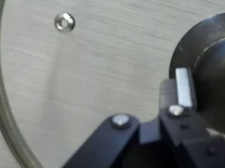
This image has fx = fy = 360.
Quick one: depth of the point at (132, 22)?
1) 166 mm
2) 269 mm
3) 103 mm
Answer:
2
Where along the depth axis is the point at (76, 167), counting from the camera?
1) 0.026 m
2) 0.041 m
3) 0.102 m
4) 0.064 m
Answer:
3
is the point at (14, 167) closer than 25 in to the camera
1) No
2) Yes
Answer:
2
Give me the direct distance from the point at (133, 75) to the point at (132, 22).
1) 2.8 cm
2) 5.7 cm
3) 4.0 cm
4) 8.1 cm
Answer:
3
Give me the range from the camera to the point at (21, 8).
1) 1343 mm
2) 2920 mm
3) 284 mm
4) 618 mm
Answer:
3
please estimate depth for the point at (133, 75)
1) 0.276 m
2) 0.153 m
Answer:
1
